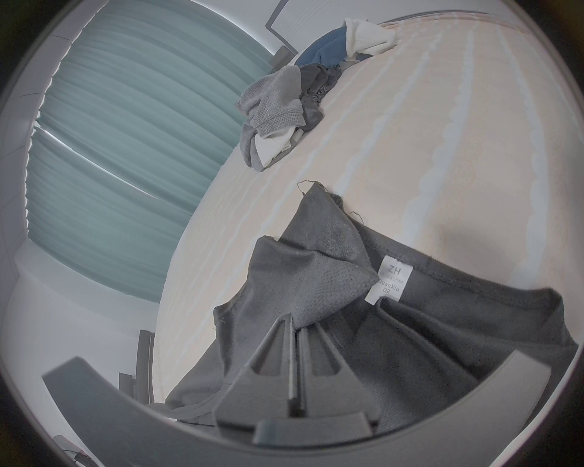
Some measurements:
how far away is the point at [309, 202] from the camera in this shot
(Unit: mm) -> 137
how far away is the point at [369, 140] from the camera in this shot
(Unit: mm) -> 140
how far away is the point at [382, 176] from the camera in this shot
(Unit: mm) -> 116
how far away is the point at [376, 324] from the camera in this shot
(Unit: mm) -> 74
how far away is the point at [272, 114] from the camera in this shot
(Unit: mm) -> 216
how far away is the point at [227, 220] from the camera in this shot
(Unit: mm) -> 350
